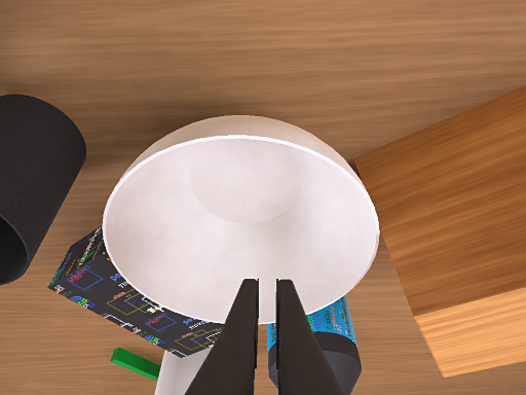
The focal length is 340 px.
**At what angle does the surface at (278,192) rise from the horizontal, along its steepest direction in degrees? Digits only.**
0

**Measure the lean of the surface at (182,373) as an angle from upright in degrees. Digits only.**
1

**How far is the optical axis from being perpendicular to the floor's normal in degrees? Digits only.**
50

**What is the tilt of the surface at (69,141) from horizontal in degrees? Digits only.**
86

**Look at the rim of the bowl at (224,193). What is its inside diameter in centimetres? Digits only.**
14.5

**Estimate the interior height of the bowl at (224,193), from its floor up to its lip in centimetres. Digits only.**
6.4

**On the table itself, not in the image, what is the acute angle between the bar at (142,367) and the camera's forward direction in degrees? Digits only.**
38

